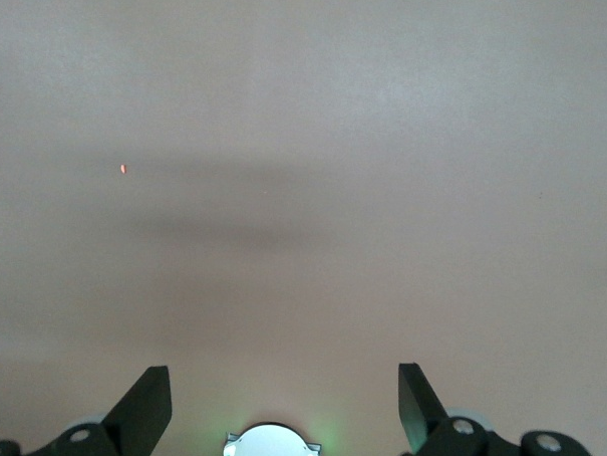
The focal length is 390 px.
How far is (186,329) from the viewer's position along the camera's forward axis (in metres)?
0.710

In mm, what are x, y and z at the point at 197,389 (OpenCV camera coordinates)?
(-204, 309, 744)

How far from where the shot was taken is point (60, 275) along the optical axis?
69.8 centimetres

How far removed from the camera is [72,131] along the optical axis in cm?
62.5

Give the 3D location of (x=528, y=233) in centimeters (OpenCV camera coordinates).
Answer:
(36.2, 0.9, 61.5)

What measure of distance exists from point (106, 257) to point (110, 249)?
0.018 meters

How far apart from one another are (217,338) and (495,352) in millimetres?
498

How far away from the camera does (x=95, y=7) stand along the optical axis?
572mm

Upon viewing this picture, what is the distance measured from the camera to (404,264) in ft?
2.114

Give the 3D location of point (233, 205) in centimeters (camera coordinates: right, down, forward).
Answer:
(-11.5, -3.7, 63.9)

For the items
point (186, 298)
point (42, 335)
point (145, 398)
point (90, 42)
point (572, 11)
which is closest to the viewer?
point (145, 398)

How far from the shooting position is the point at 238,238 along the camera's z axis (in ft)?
2.144

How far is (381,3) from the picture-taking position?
541 mm

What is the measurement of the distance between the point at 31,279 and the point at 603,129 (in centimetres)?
97.9

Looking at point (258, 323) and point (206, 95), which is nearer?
point (206, 95)

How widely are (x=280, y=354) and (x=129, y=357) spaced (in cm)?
28.8

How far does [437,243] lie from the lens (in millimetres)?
630

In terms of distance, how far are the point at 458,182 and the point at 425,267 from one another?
14.9cm

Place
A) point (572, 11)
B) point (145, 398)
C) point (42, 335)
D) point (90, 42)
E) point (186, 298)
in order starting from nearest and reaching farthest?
point (145, 398) → point (572, 11) → point (90, 42) → point (186, 298) → point (42, 335)

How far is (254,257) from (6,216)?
0.436 meters

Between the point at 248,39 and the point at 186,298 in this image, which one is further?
the point at 186,298

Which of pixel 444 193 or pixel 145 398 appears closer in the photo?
pixel 145 398

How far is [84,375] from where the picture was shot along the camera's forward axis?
75.5 centimetres
